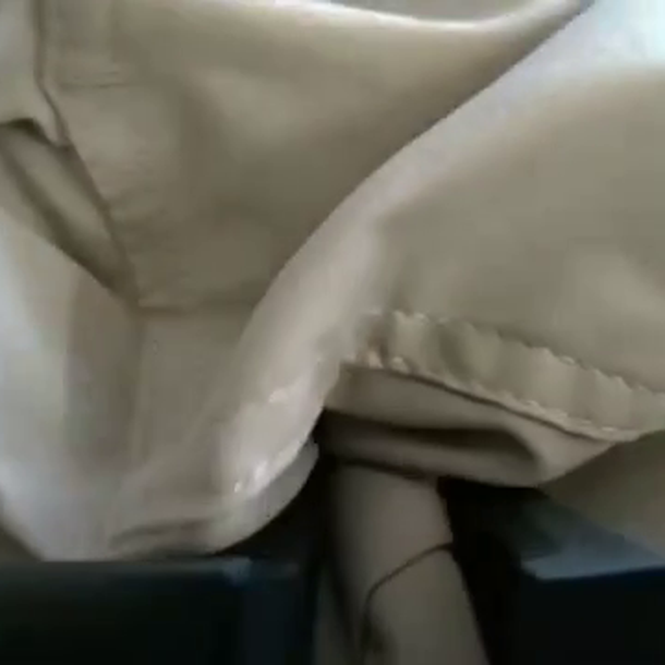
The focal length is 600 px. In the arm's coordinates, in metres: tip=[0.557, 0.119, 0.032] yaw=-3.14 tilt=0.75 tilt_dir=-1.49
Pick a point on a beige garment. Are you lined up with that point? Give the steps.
Beige garment: pixel (383, 527)
Where the gripper would land if lowered vertically: (364, 437)
Error right in the picture ≈ 0.002 m
Error up in the picture ≈ -0.017 m
Picture right, in the arm's axes = (cos(yaw), sin(yaw)) = (cos(-3.14), sin(-3.14)) = (-1.000, -0.002)
Picture up, in the arm's axes = (-sin(yaw), cos(yaw)) = (0.002, -1.000)
Move = error right × picture right + error up × picture up = 0.002 × (-1.000, -0.002) + (-0.017) × (0.002, -1.000) = (-0.002, 0.017) m
New position = tip + move = (0.557, 0.119) + (-0.002, 0.017) = (0.555, 0.136) m
Distance to move = √((-0.002)² + 0.017²) = 0.017 m
Lined up (within 0.02 m)? 0.017 < 0.02, so yes
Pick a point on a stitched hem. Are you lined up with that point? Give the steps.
Stitched hem: pixel (503, 370)
Where the gripper would land if lowered vertically: (364, 437)
Error right in the picture ≈ 0.019 m
Error up in the picture ≈ 0.002 m
Picture right, in the arm's axes = (cos(yaw), sin(yaw)) = (cos(-3.14), sin(-3.14)) = (-1.000, -0.002)
Picture up, in the arm's axes = (-sin(yaw), cos(yaw)) = (0.002, -1.000)
Move = error right × picture right + error up × picture up = 0.019 × (-1.000, -0.002) + 0.002 × (0.002, -1.000) = (-0.019, -0.002) m
New position = tip + move = (0.557, 0.119) + (-0.019, -0.002) = (0.538, 0.117) m
Distance to move = √((-0.019)² + (-0.002)²) = 0.019 m
Lined up (within 0.02 m)? 0.019 < 0.02, so yes
